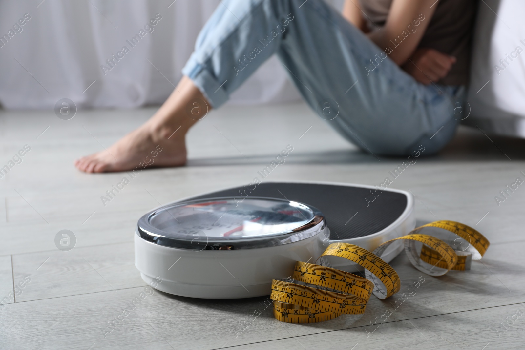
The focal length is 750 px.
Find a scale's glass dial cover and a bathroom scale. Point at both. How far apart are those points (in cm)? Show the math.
Scale's glass dial cover: pixel (230, 224), depth ≈ 97.1 cm
Bathroom scale: pixel (262, 234), depth ≈ 93.0 cm
Difference in the image plane ≈ 4.3 cm
Depth difference = 97.1 - 93.0 = 4.1 cm
Straight-line distance = sqrt(difference in the image plane^2 + depth difference^2) = sqrt(4.3^2 + 4.1^2) = 5.9 cm
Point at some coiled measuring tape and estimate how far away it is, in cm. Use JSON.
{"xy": [380, 275], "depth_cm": 92.2}
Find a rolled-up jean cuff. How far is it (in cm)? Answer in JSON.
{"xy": [206, 82], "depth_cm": 157.2}
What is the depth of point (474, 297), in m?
0.931
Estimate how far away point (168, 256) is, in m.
0.904
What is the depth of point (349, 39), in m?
1.631
